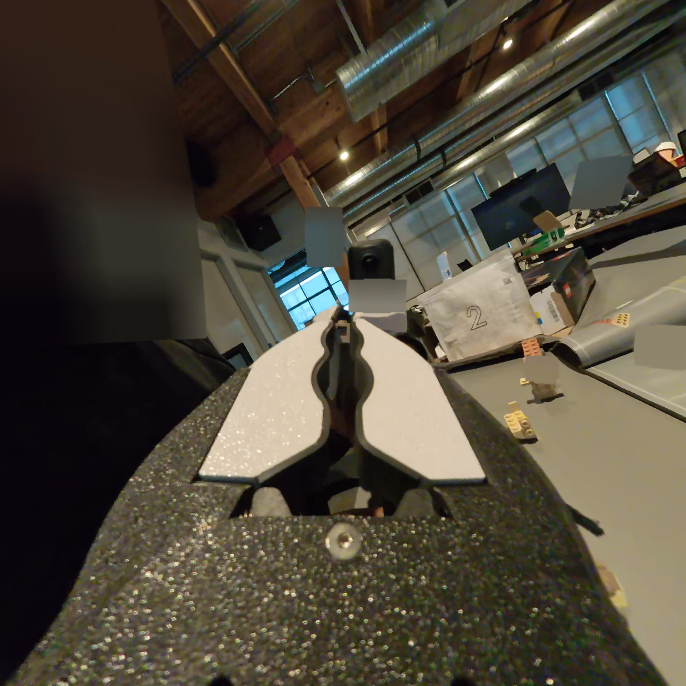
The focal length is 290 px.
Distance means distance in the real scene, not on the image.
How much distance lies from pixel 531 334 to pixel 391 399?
0.46m

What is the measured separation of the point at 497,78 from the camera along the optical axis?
159.81 inches

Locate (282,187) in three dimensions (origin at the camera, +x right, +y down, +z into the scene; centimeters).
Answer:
(-90.5, -231.9, 429.9)

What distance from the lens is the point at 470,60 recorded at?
3610 millimetres

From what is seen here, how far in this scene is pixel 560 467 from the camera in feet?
0.66

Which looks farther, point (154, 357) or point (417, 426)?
point (154, 357)

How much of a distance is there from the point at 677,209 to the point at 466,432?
2.87 m

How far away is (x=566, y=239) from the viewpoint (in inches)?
110.83

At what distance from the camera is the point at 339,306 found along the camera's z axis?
0.554 ft

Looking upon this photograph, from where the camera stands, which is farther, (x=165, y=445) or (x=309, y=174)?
(x=309, y=174)

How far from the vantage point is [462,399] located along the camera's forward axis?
0.277ft

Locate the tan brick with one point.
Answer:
[343,331]

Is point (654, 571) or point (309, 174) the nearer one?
point (654, 571)

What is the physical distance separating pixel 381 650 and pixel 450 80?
5.37 m

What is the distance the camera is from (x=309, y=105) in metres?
2.94

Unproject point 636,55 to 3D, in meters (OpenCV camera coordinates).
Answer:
(4.950, -4.835, 4.848)

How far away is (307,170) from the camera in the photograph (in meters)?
3.95

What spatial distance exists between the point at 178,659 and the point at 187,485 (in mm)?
29
